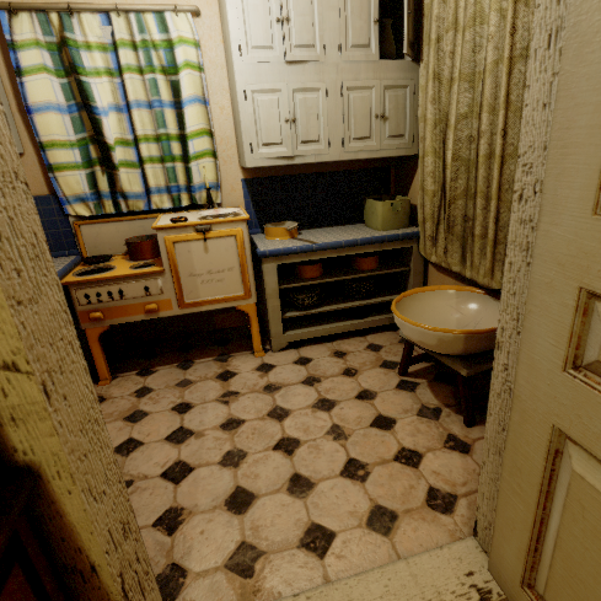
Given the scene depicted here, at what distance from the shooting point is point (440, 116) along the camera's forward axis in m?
2.55

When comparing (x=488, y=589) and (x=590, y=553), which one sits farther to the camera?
(x=488, y=589)

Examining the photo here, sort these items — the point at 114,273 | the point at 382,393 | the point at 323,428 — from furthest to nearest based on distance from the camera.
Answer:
1. the point at 114,273
2. the point at 382,393
3. the point at 323,428

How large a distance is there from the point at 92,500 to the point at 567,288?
1.12 meters

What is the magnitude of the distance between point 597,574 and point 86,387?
1259mm

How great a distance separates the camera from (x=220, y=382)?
2.71m

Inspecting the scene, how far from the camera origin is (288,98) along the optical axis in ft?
8.54

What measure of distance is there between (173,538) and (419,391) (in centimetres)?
155

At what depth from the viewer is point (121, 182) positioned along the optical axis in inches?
113

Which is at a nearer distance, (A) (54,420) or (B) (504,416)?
(A) (54,420)

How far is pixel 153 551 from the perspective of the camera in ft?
5.19

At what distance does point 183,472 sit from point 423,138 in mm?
2549

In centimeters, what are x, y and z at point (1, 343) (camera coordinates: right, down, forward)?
(-48, 7, 65)

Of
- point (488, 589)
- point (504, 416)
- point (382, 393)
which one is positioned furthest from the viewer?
point (382, 393)

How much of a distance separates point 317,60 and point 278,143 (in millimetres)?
569

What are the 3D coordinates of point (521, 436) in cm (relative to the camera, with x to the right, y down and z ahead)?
(63, 38, 108)

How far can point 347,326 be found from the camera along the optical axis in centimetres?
312

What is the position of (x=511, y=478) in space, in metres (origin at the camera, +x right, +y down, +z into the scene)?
(0.64, 0.53, 1.14)

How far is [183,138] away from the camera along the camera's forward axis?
2.93 metres

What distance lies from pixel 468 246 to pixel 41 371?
231cm

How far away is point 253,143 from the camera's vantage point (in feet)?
8.72

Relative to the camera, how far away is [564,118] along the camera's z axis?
807 mm

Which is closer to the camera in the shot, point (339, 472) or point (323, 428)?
point (339, 472)
